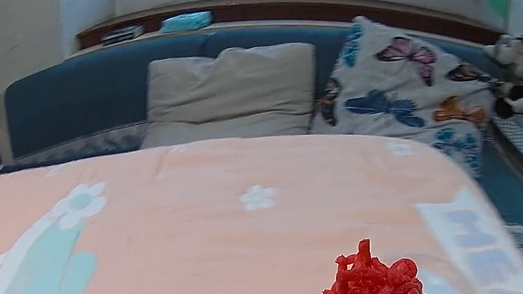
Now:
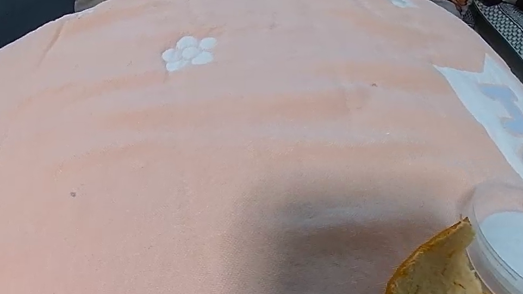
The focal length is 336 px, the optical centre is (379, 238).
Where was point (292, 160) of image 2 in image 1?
[319, 269]
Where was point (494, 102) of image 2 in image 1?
[457, 225]
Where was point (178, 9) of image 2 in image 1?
[248, 162]
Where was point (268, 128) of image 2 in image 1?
[307, 251]
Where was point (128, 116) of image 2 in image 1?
[227, 236]
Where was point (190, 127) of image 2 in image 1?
[264, 248]
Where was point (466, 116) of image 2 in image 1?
[431, 238]
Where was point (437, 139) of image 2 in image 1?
[406, 256]
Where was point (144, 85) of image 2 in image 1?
[234, 218]
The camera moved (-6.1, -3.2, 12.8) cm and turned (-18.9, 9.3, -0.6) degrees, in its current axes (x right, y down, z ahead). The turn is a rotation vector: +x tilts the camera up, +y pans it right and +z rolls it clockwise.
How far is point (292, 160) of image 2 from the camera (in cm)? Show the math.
Same point in image 1: (319, 269)
Lens distortion: small
With the camera's turn undone = (319, 269) rotated by (18.9, -9.3, 0.6) degrees = (258, 154)
Parallax in x = 258 − 292 = -34 px
Pixels from centre = 258 − 379 = -121 px
Depth = (focal length × move right − pixels from centre × move ahead) ÷ parallax = (336 × (-6.1) − (-121) × 12.8) ÷ (-34) = (-2049.6 − (-1548.8)) ÷ (-34) = -500.8 ÷ (-34) = 14.7 cm
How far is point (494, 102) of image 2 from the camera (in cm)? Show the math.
Same point in image 1: (457, 225)
Lens distortion: too large to triangulate
Estimated depth ≈ 23.7 cm
